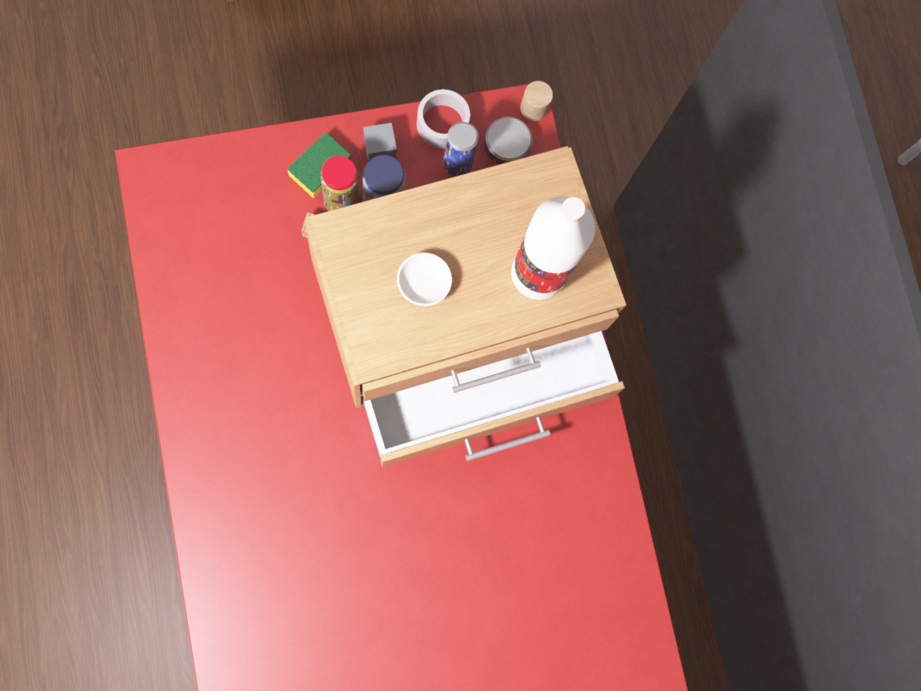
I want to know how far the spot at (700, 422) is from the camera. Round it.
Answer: About 9 ft.
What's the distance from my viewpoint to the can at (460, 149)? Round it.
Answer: About 6 ft.
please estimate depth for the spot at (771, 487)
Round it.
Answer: About 7 ft.
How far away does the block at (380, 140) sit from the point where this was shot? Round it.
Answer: About 6 ft.
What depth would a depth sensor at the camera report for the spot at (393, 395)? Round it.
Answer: About 6 ft.
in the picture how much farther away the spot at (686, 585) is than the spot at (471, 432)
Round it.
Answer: About 3 ft.
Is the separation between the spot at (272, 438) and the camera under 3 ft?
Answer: No.
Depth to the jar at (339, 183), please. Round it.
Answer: About 6 ft.
